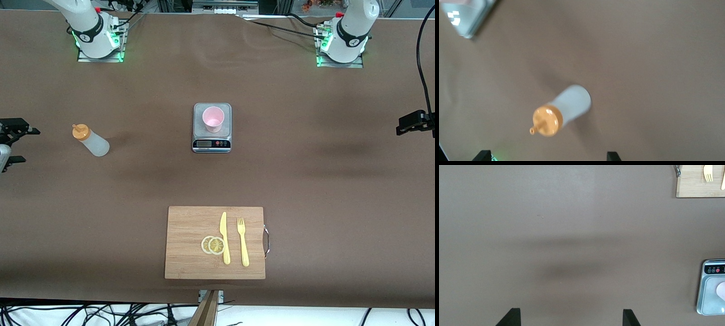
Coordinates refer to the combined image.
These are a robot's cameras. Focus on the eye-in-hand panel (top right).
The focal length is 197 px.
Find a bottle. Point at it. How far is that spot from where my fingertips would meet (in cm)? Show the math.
Where the fingertips would meet: at (550, 155), depth ≈ 16.4 cm
Bottle: at (569, 105), depth ≈ 39.4 cm
Forward = object depth − fingertip depth = 39.4 − 16.4 = 23.0 cm
Right of the fingertips ≈ 2.3 cm
Down from the fingertips ≈ -1.6 cm
Distance = √(forward² + right² + down²) = √(23.0² + 2.3² + (-1.6)²) = 23.2 cm
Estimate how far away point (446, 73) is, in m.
0.719
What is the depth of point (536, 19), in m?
0.505
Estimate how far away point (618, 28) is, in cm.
41.5
